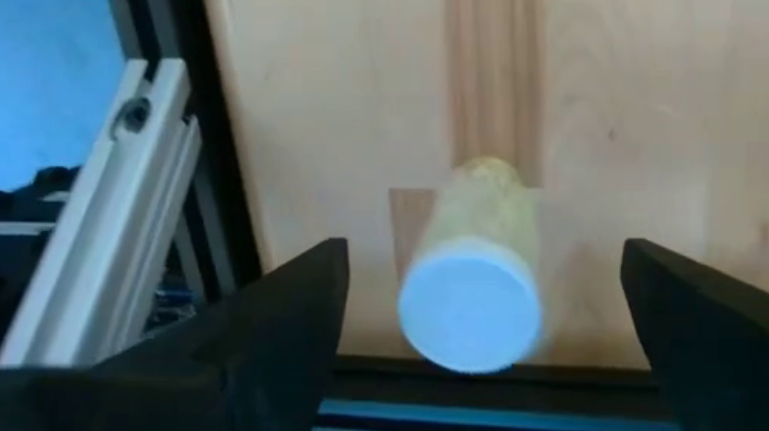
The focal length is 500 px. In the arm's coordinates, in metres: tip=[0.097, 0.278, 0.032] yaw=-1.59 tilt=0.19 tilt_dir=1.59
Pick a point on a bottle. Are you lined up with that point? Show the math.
Bottle: at (473, 287)
Spot straight below the gripper: (496, 254)
Error right in the image ≈ -0.001 m
Error up in the image ≈ 0.006 m (as if seen from straight overhead; perspective puts the point's pixel below the landing spot)
Image right, in the arm's axes = (cos(yaw), sin(yaw)) = (cos(-1.59), sin(-1.59)) = (-0.019, -1.000)
Image up, in the arm's axes = (-sin(yaw), cos(yaw)) = (1.000, -0.019)
Move = error right × image right + error up × image up = -0.001 × (-0.019, -1.000) + 0.006 × (1.000, -0.019) = (0.006, 0.001) m
Target = tip + move = (0.097, 0.278) + (0.006, 0.001) = (0.103, 0.279) m
Distance to move = √(0.006² + 0.001²) = 0.006 m
Lined up (within 0.02 m)? 0.006 < 0.02, so yes
